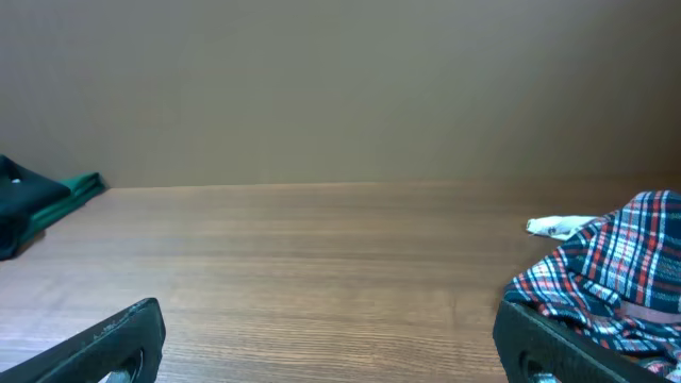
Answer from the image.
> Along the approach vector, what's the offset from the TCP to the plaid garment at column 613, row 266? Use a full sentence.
Measured along the approach axis, the fingertips are short of the plaid garment at column 613, row 266 by 19.6 centimetres.
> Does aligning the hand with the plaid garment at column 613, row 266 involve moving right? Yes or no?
Yes
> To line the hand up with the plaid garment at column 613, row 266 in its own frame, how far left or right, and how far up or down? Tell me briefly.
It's 26.2 centimetres right and 13.0 centimetres down.
